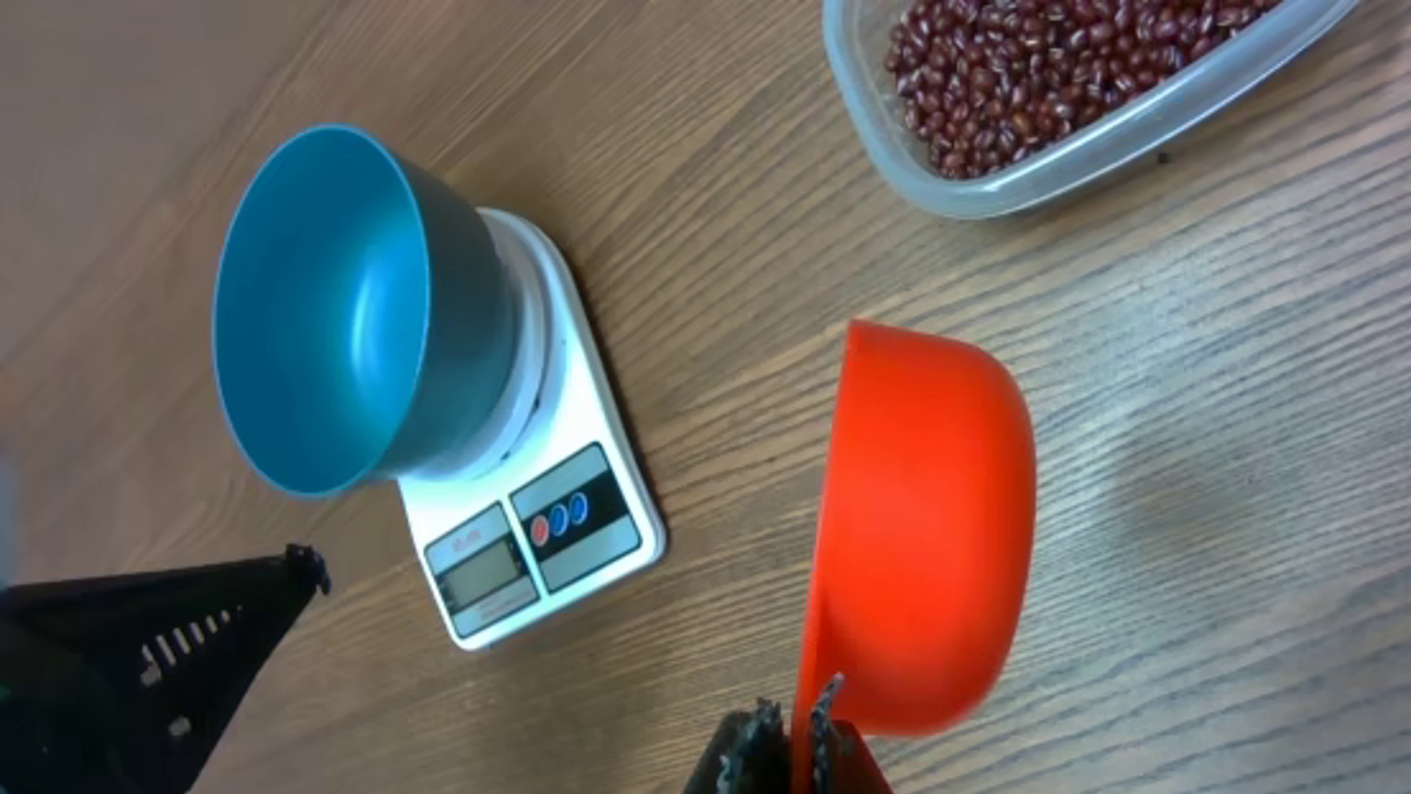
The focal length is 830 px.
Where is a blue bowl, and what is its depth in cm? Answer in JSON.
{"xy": [366, 315], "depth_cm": 44.2}
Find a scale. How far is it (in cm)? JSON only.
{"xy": [537, 527], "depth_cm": 41.4}
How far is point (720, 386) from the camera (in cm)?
38.6
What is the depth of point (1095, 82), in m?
0.258
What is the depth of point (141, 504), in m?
0.648
